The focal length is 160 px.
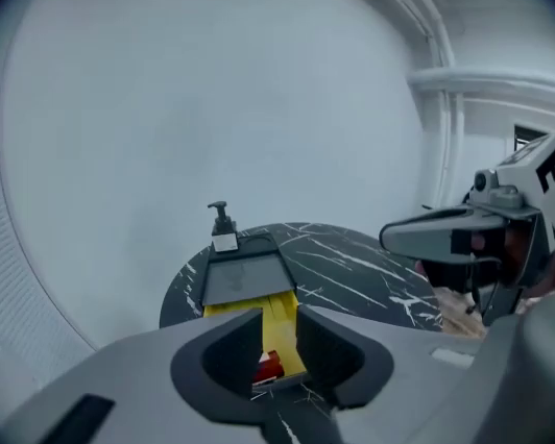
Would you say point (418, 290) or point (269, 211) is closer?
point (418, 290)

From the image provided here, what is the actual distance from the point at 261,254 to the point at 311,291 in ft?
0.551

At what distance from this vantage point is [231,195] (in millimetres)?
702

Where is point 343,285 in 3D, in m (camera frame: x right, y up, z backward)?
(0.179, -0.171, -0.387)

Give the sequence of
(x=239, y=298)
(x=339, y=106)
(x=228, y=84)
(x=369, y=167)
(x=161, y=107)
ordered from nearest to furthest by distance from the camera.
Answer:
(x=239, y=298), (x=161, y=107), (x=228, y=84), (x=339, y=106), (x=369, y=167)

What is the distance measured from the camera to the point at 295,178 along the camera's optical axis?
83.7cm

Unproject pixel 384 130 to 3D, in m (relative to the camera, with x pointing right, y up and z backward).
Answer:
(0.872, 0.761, -1.044)

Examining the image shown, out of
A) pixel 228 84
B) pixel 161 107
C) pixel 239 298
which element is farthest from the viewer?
pixel 228 84

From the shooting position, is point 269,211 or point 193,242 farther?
point 269,211

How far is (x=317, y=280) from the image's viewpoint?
0.415m

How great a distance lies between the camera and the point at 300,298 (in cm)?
36.0

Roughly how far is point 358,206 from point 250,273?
1039 millimetres

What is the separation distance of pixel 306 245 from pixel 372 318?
35.8 centimetres

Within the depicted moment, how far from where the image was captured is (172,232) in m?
0.600

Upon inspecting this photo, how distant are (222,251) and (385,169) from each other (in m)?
1.386

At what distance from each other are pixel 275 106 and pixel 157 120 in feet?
1.735

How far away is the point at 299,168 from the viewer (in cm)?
82.9

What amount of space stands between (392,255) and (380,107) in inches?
47.73

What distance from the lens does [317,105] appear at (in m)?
0.760

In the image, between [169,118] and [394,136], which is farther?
[394,136]

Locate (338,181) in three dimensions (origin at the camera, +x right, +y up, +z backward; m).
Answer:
(0.395, 0.264, -0.969)

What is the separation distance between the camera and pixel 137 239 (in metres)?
0.519

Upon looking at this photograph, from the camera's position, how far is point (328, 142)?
0.857 m
